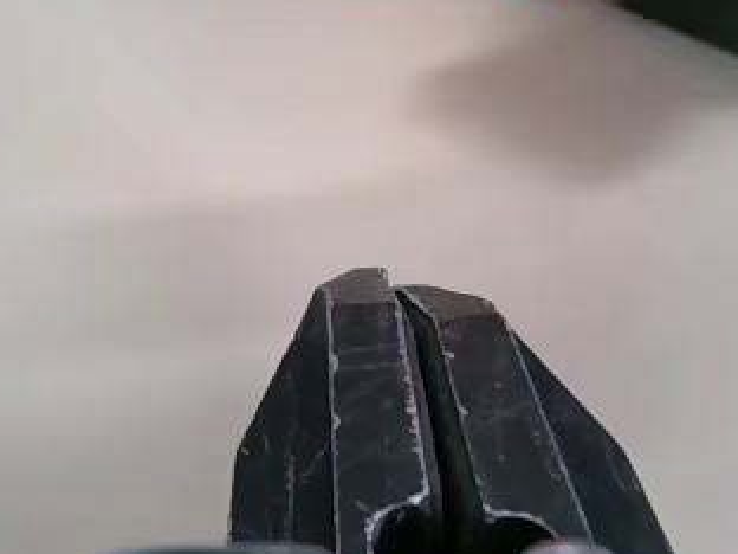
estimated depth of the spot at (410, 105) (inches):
6
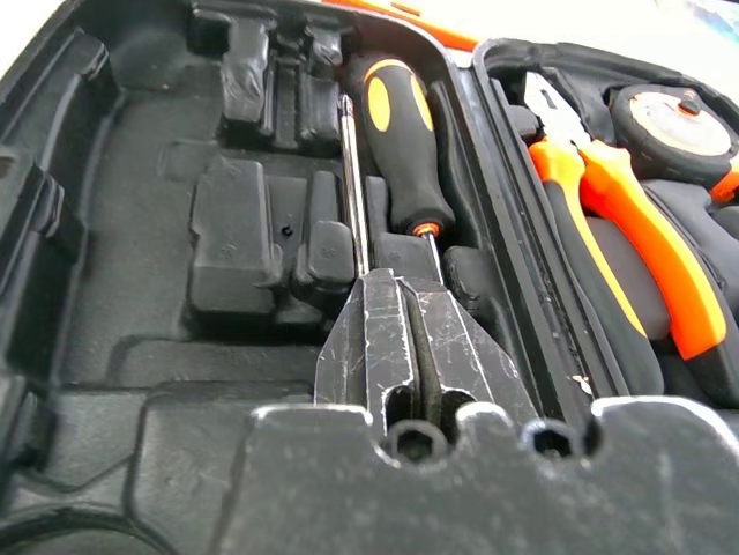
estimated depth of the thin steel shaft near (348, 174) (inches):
6
